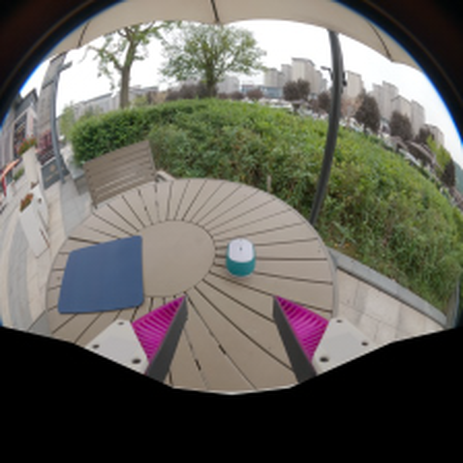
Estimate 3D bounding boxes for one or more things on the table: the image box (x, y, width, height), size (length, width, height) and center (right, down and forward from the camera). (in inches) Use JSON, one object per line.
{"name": "teal and white cup", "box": [225, 238, 31, 39], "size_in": [3.3, 2.3, 1.4], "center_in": [0.8, 2.1, 14.6]}

